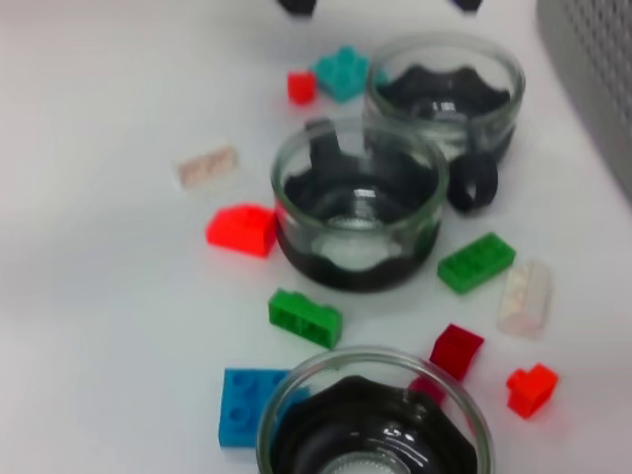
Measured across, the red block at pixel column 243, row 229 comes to 3.1 cm.
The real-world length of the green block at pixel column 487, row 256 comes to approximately 3.5 cm.
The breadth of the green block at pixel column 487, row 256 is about 1.8 cm.
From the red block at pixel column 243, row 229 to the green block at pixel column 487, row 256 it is 11.3 cm.
